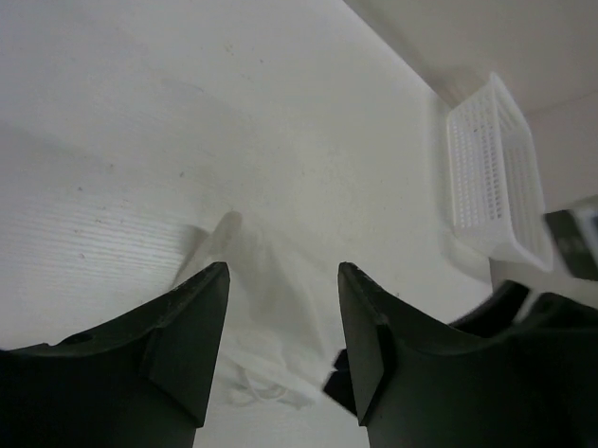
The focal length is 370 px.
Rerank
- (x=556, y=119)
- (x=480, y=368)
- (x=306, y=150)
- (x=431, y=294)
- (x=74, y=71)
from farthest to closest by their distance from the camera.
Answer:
1. (x=556, y=119)
2. (x=431, y=294)
3. (x=306, y=150)
4. (x=74, y=71)
5. (x=480, y=368)

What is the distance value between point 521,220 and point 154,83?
780mm

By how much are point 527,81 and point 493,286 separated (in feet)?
1.38

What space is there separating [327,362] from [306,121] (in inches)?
10.44

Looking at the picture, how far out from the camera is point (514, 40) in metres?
0.64

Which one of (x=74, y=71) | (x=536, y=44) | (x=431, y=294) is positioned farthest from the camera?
(x=536, y=44)

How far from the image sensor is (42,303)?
0.720 ft

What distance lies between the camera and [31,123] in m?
0.23

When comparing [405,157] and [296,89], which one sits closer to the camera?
[296,89]

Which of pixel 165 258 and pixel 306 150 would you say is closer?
pixel 165 258

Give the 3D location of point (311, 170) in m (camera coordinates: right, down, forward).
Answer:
(0.014, -0.060, 0.423)

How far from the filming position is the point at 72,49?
0.855 feet

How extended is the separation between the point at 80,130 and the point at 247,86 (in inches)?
6.91

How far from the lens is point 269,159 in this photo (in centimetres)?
37.9

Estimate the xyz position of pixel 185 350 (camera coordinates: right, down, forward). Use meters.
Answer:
(-0.030, 0.034, 0.097)

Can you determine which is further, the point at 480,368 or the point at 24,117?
the point at 24,117

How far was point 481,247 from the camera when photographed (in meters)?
0.70

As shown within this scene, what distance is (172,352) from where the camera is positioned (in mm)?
87

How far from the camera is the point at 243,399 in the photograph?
0.30 m

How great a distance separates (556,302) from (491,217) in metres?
0.51

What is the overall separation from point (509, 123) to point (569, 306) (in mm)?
788

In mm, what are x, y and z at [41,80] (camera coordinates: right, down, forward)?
(-172, -96, 243)

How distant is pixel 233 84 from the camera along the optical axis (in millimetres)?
364
